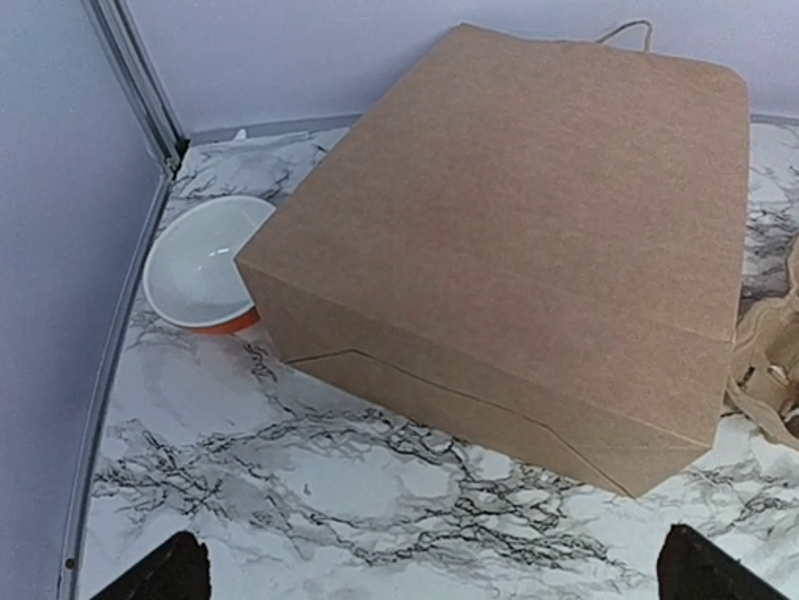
Along the gripper's pointing direction, the brown pulp cup carrier at <790, 381> lies ahead of the fingertips by 213 millimeters.
With respect to the fingers, the brown pulp cup carrier at <790, 381> is located on the right.
